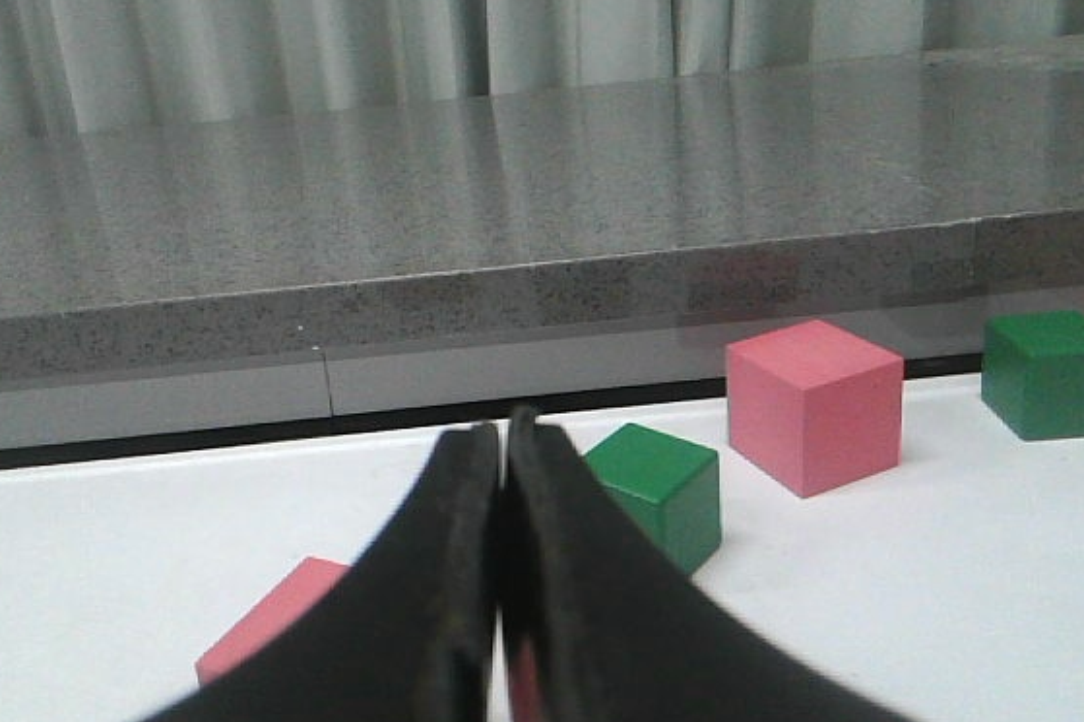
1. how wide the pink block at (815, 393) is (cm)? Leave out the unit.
8.0
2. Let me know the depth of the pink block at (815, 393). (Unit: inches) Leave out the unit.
17.4
